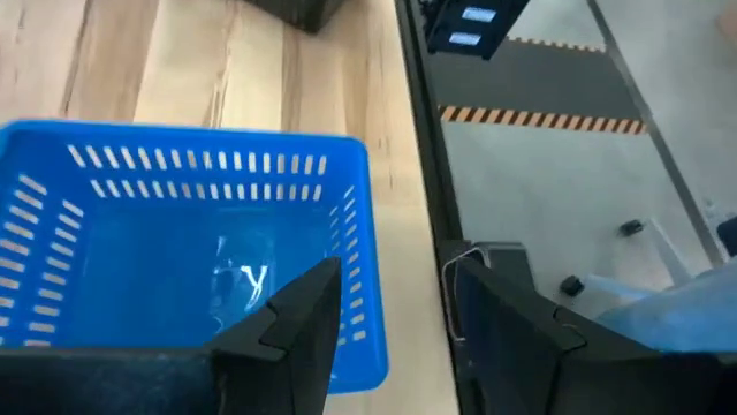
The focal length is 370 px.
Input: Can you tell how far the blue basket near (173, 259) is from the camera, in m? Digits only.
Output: 0.202
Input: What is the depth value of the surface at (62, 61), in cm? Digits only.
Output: 23.9
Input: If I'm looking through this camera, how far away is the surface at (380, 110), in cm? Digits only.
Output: 28.0
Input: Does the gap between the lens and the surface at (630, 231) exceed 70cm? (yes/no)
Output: Yes.
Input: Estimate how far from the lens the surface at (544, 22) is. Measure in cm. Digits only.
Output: 190.0
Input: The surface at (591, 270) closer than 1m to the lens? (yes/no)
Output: No.
